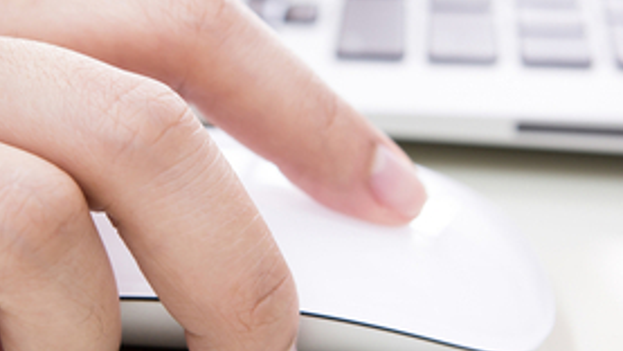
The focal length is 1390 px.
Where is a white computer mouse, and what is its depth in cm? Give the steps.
Location: (381, 275)
Edges: (111, 257), (552, 293)
Apparent span = √((552 - 111)² + (293 - 257)²) = 442 px
True span ≈ 7.7 cm
Depth = focal length · true span / apparent span = 1390 · 7.7 / 442 = 24.2 cm
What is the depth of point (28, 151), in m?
0.227
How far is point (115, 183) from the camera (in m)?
0.225
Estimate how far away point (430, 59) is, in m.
0.294
